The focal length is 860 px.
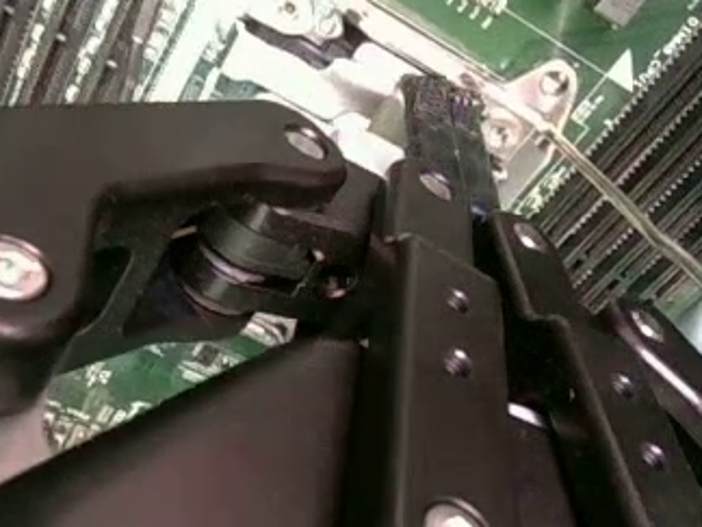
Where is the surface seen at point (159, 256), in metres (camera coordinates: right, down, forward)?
(-0.023, -0.001, 0.105)

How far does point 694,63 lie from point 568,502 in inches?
4.21

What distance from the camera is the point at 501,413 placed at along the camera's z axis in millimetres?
85

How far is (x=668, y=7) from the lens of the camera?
160 millimetres

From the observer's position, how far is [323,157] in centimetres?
11.9

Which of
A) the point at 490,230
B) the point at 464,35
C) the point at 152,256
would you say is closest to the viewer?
the point at 152,256

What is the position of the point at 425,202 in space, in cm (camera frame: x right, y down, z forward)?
(1.1, -0.9, 12.2)

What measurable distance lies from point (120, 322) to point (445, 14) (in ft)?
0.302

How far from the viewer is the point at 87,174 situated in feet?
0.294

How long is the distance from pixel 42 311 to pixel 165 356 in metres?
0.152

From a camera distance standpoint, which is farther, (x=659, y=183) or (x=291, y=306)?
(x=659, y=183)

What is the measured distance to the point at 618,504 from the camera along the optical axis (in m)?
0.083

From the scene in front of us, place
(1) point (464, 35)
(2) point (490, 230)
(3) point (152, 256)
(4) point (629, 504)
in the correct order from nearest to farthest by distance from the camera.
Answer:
(4) point (629, 504)
(3) point (152, 256)
(2) point (490, 230)
(1) point (464, 35)

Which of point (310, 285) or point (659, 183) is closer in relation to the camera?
point (310, 285)

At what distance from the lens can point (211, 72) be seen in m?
0.172

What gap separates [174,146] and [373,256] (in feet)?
0.093

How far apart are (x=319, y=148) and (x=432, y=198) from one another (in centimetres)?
1.8

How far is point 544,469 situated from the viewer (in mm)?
92

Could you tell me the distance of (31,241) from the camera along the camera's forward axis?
78mm

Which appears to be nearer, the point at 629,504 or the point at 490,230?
the point at 629,504

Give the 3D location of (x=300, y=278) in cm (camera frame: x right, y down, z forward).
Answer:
(-0.7, 0.2, 12.0)

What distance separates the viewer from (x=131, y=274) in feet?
0.336

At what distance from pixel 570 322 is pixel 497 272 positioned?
0.017m
